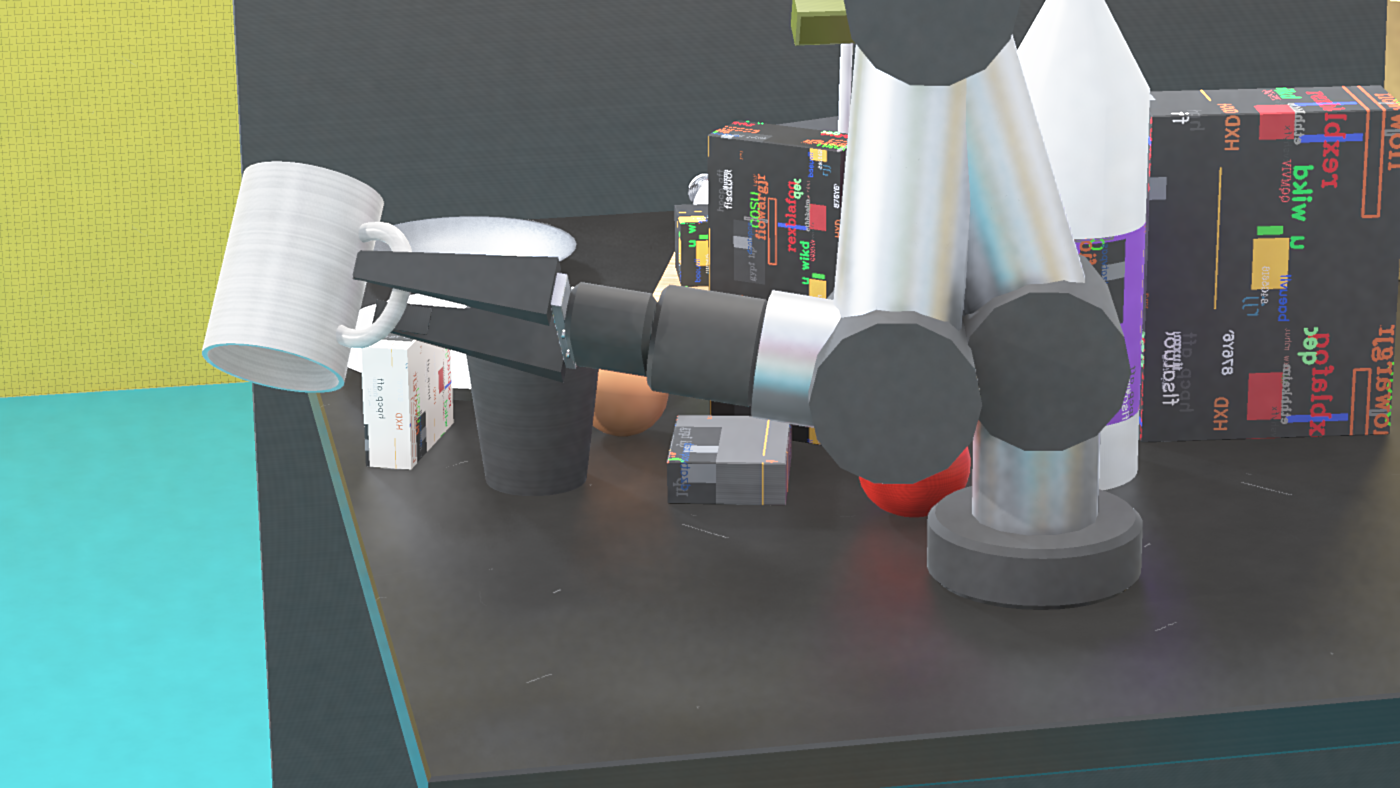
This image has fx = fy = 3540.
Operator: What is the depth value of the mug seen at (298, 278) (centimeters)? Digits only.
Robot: 188
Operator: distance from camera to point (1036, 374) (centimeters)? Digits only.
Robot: 187
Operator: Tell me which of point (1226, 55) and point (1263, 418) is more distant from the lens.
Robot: point (1226, 55)
